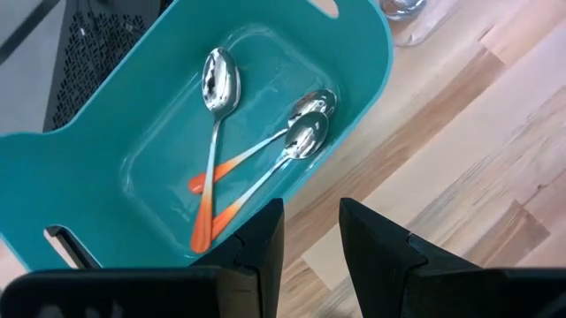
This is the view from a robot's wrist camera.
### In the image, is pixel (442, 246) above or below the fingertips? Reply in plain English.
Pixel (442, 246) appears below the fingertips in the image.

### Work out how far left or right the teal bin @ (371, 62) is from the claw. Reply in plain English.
Lining my fingers up with the teal bin @ (371, 62) takes a sideways move of 48 millimeters right.

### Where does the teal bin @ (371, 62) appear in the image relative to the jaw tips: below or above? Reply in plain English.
The teal bin @ (371, 62) appears above the jaw tips in the image.

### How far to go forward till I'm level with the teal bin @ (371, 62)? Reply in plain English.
In the pointing direction, the distance still to close between the jaws and the teal bin @ (371, 62) is 109 millimeters.

